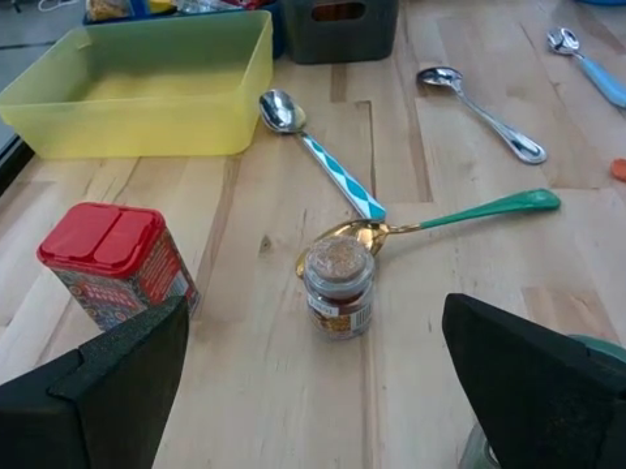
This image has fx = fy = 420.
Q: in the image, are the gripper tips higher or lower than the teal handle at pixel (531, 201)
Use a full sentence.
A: The gripper tips are lower in the image.
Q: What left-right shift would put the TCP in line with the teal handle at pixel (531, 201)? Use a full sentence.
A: Measured left/right from the fingertips, the teal handle at pixel (531, 201) sits 6.7 inches to the right.
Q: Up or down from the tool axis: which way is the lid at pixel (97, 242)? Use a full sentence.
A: To aim directly at the lid at pixel (97, 242), the end effector must shift, in its own frame, down.
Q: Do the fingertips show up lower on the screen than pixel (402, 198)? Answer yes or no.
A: Yes.
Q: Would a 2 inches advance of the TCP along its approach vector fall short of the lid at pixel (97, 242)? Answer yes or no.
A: Yes
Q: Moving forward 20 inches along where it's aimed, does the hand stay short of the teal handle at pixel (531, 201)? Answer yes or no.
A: No
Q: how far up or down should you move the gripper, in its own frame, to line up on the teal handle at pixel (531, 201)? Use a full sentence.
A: For the arm to point straight at the teal handle at pixel (531, 201), its up/down shift in the tool frame is 0.9 inches down.
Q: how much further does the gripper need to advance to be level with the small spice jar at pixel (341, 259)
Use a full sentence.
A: Along the tool axis, the small spice jar at pixel (341, 259) sits beyond the tool tip by 4.5 inches.
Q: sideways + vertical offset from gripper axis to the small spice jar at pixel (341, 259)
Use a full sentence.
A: In the gripper frame, pointing the fingers straight at the small spice jar at pixel (341, 259) calls for a shift of 0.9 inches to the right and 1.3 inches down.
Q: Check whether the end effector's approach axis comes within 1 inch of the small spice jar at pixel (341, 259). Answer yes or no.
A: No
